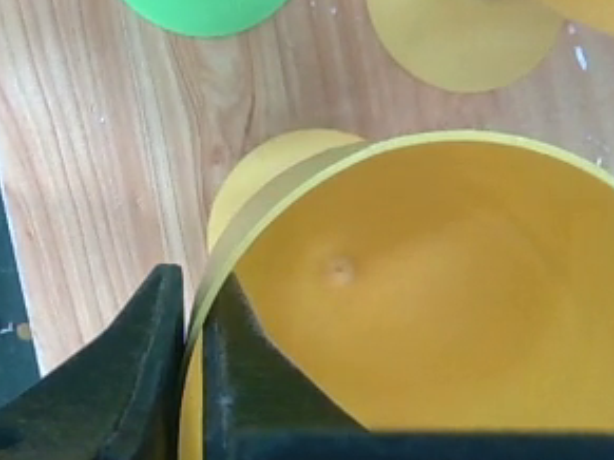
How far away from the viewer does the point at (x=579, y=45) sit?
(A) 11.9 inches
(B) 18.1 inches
(A)
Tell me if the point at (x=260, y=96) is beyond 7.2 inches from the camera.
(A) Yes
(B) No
(A)
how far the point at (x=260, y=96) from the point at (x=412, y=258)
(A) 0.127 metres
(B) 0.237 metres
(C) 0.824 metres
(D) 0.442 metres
(A)
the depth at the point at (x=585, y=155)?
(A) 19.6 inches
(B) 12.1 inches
(B)
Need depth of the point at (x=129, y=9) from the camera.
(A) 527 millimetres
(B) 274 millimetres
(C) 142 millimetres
(B)
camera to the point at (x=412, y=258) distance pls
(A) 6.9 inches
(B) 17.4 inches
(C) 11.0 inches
(A)
